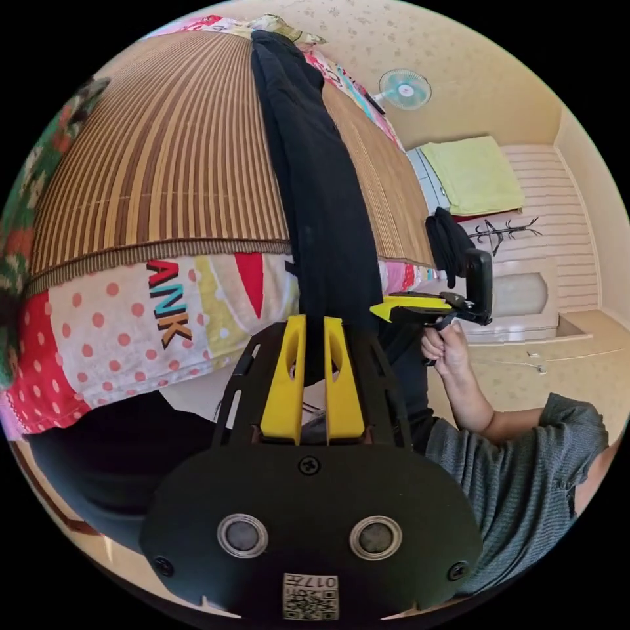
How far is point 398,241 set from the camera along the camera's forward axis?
48.1cm

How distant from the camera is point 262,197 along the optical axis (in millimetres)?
181

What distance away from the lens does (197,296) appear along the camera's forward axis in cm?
14.3

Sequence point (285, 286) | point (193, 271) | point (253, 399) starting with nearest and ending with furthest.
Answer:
point (253, 399), point (193, 271), point (285, 286)

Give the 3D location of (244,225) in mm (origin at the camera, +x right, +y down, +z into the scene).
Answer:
(-76, -99, 167)

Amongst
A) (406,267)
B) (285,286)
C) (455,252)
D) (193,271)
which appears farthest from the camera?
(455,252)

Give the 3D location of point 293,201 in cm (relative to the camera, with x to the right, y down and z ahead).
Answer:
(-3.0, -14.3, 19.2)

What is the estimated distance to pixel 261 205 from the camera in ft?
0.59

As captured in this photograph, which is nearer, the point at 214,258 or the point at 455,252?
the point at 214,258

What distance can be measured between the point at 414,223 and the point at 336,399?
85.4cm

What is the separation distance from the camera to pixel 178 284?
129 millimetres

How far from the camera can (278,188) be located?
7.73 inches

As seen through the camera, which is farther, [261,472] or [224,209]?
[224,209]

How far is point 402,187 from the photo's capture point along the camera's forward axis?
0.64 meters

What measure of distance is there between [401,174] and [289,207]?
0.88 metres

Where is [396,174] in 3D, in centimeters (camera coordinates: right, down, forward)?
(33.9, -63.7, 61.1)

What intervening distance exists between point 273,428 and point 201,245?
0.16 meters

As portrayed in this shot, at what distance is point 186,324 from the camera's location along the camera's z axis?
0.14 m

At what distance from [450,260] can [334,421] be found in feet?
3.62

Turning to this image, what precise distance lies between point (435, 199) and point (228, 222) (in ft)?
7.81

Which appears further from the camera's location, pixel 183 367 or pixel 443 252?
pixel 443 252

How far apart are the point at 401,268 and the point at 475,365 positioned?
4.698ft

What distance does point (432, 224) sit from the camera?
82.2cm
